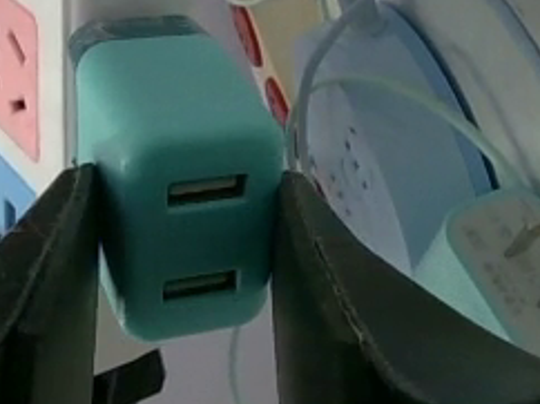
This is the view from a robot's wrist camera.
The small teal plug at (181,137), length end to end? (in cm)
5.6 centimetres
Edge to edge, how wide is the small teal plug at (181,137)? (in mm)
28 millimetres
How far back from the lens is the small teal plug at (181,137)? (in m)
0.128 metres
